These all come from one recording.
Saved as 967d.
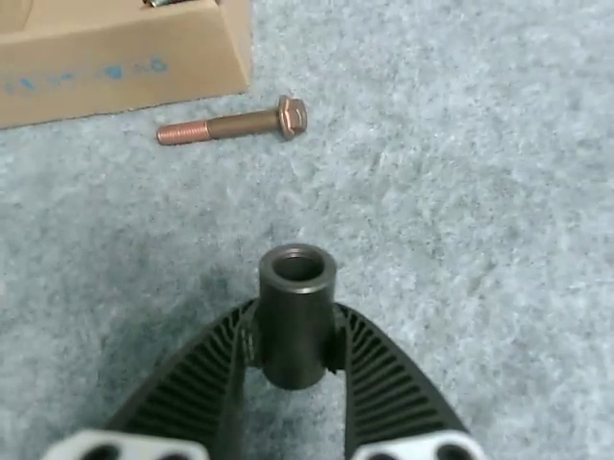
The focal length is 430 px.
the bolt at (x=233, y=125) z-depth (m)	0.210
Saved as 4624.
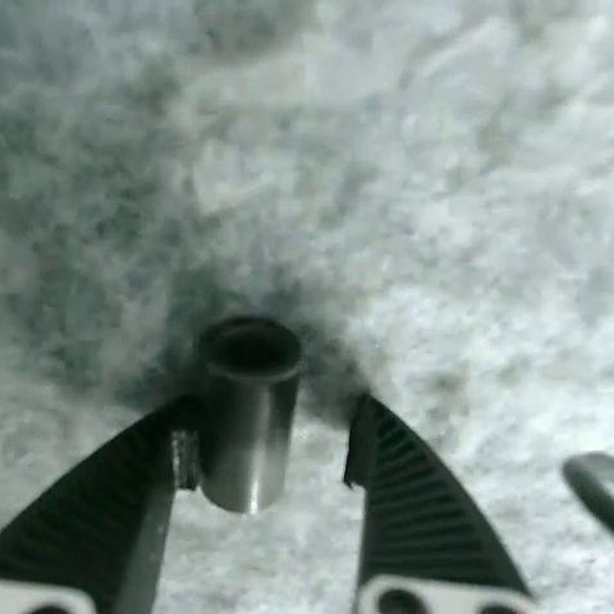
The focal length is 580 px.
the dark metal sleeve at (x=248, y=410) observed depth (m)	0.098
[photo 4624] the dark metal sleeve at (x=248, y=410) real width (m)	0.017
